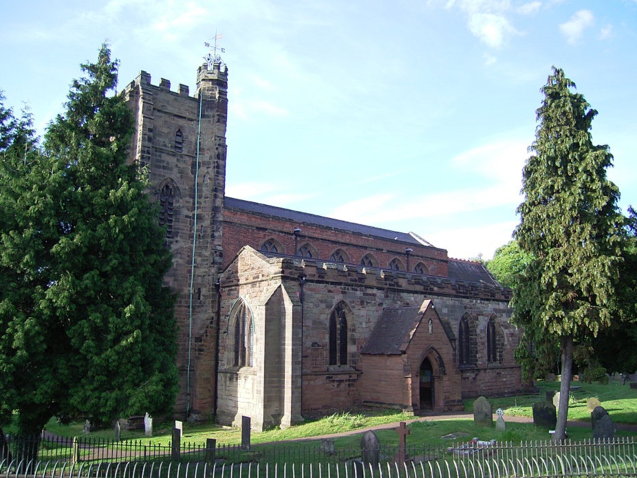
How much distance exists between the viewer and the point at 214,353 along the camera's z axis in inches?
948

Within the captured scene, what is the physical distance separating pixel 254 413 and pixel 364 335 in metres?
6.50

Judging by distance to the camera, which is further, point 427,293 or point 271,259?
point 427,293

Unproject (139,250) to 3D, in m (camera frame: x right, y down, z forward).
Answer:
(-5.18, 0.32, 14.81)

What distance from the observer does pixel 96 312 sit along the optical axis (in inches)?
529

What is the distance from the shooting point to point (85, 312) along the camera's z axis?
1369 centimetres

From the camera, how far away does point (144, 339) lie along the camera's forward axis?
1423cm

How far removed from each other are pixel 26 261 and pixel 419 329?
16191 millimetres

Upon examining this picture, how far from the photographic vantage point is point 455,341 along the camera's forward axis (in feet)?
85.5

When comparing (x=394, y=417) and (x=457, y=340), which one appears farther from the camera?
(x=457, y=340)

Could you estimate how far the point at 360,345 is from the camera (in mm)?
24123

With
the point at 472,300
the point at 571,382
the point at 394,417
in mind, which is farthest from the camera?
the point at 571,382

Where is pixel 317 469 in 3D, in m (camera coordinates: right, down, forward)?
(-0.03, 5.98, 13.25)

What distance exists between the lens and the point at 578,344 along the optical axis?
1692cm

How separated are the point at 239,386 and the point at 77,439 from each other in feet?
31.4

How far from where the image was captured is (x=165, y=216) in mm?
24513

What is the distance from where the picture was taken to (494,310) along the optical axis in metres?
31.2

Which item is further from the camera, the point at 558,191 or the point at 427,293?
the point at 427,293

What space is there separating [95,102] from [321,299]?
12255 mm

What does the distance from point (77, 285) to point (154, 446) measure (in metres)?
4.58

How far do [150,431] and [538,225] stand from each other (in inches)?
642

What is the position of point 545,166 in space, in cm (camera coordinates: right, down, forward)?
(742, -238, 1686)

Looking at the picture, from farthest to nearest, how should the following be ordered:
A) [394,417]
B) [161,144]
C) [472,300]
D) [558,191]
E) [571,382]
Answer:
[571,382]
[472,300]
[161,144]
[394,417]
[558,191]
